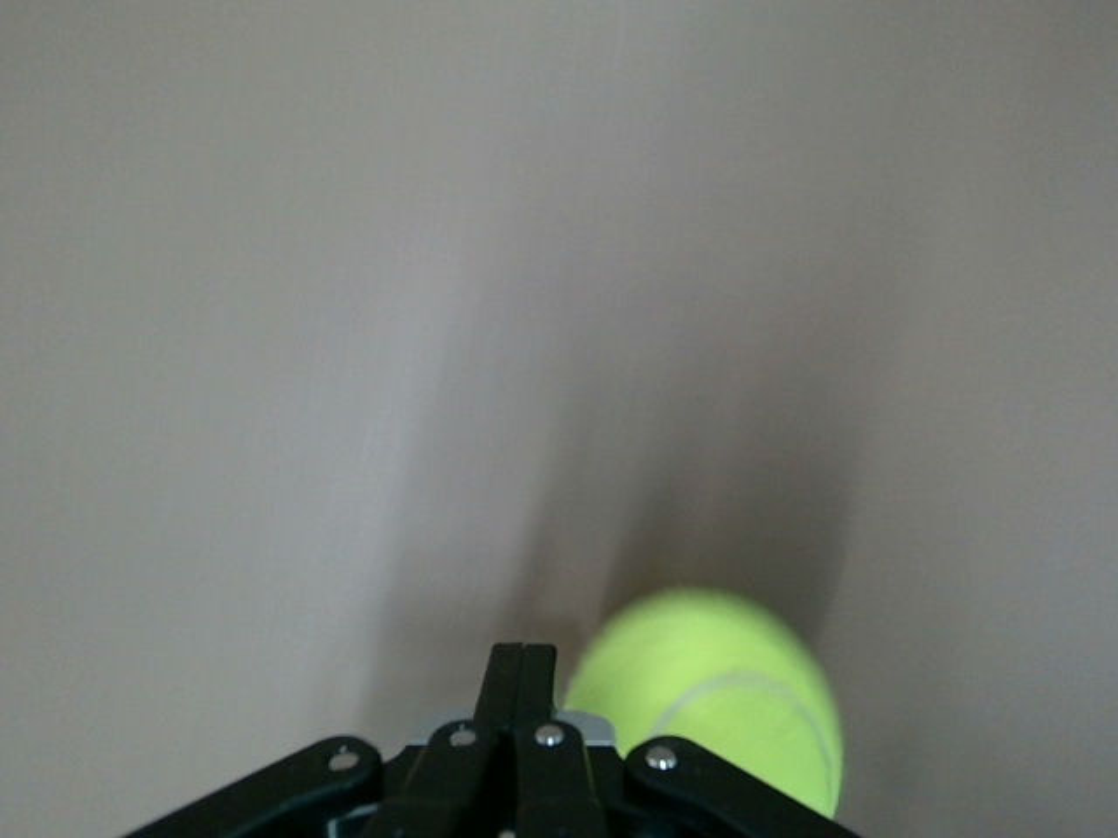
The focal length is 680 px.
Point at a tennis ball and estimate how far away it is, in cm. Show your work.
Position in the image: (701, 667)
Edge pixels: (590, 647), (839, 724)
Apparent size = √((839 − 590)² + (724 − 647)²) = 261 px
Physical size ≈ 6.4 cm
Distance from the camera = focal length × physical size ÷ apparent size = 680 × 6.4 ÷ 261 = 16.7 cm
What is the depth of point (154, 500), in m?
0.18
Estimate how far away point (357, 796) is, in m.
0.10
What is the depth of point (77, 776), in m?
0.17
